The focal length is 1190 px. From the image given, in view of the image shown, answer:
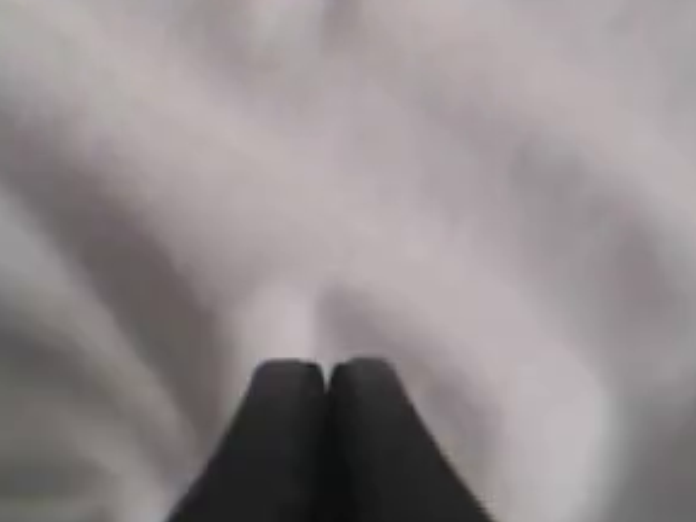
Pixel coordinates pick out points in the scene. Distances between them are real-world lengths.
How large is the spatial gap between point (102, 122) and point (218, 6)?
0.075 ft

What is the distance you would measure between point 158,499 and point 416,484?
71mm

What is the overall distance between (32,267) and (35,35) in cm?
3.1

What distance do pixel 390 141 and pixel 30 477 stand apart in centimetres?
6.4

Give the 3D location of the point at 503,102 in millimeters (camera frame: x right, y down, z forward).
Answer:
(23, -23, 171)

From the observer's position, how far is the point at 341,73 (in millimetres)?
165

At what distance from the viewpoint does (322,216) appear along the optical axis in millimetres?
164

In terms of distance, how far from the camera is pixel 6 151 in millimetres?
153

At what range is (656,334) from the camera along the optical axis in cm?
17.6

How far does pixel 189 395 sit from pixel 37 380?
19 millimetres

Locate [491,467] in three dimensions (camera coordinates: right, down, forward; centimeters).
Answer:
(2.0, 2.8, 16.9)

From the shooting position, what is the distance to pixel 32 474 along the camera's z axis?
15.2cm

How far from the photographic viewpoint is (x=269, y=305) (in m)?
0.16

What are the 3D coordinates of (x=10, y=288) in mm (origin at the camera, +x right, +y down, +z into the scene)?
(-43, 3, 153)

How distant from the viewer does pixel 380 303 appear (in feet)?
0.54

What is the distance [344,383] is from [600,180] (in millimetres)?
78

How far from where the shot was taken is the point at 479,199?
17.0 centimetres

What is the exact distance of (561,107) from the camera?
173 mm
